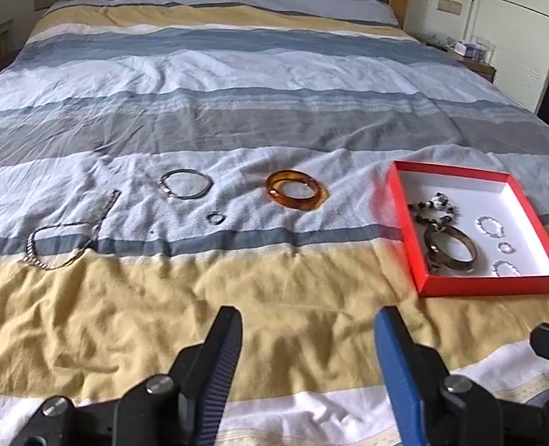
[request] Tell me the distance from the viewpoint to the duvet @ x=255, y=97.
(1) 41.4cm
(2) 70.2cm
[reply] 2
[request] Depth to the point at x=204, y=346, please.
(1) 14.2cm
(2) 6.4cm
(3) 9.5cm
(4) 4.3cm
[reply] 3
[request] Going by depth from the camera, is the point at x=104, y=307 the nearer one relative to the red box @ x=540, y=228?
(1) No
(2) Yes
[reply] 2
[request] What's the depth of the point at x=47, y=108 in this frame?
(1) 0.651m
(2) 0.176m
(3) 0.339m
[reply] 1
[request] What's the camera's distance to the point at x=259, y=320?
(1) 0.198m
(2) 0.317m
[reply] 2
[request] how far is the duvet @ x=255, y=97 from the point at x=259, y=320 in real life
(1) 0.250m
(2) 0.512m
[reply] 2
